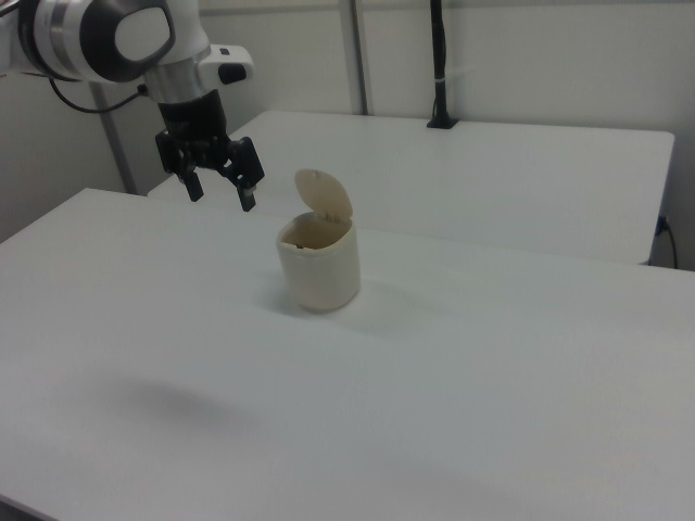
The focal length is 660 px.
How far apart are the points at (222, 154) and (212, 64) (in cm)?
11.7
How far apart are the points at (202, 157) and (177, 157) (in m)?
0.08
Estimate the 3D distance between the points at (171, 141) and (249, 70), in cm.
16.3
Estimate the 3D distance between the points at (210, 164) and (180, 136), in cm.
5.5
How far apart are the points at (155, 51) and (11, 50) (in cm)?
15.2
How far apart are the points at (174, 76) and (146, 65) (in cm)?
6.4
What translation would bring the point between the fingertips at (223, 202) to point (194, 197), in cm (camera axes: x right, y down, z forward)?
-4.2, -0.9, 1.1
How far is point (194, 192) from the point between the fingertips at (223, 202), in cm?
4.5
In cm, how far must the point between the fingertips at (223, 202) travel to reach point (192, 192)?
4.6
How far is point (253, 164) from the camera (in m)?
0.84
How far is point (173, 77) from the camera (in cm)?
75.7
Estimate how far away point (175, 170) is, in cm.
91.0
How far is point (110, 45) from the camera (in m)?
0.65
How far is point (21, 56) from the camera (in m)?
0.70
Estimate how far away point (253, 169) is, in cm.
85.5
